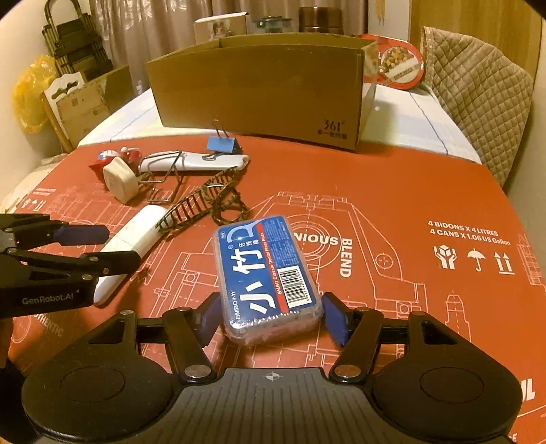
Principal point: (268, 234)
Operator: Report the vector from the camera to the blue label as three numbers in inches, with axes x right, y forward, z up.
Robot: (-0.1, 5.4, -0.8)
